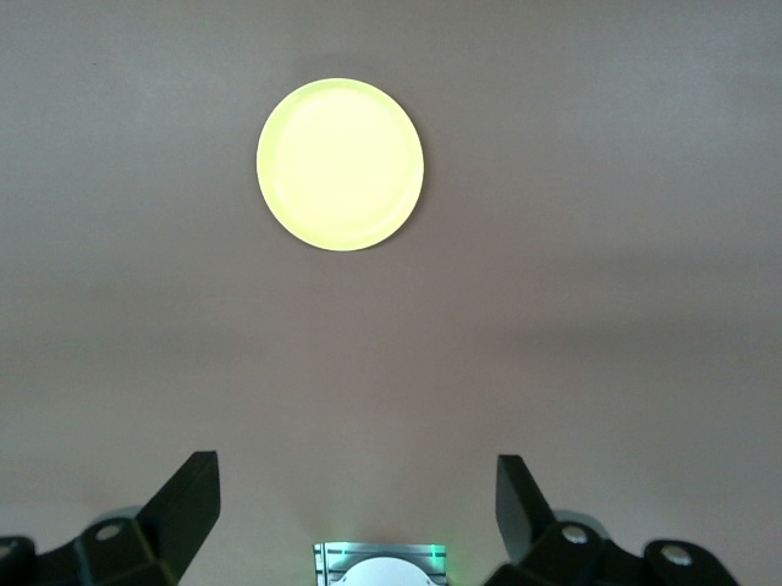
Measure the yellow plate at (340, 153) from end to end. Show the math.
Real size ≈ 18.6 cm
Opposite edges: (340, 79), (340, 249)
Size in pixels = 249 - 79 = 170 px
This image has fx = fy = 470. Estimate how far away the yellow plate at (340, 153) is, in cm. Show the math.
Depth = focal length × real size / size in pixels = 470 × 18.6 / 170 = 51.4 cm
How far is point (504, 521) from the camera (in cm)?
13.9
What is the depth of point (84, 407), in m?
0.646
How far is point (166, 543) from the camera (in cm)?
11.5
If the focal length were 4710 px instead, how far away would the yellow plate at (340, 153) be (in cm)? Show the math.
Depth = focal length × real size / size in pixels = 4710 × 18.6 / 170 = 515.3 cm
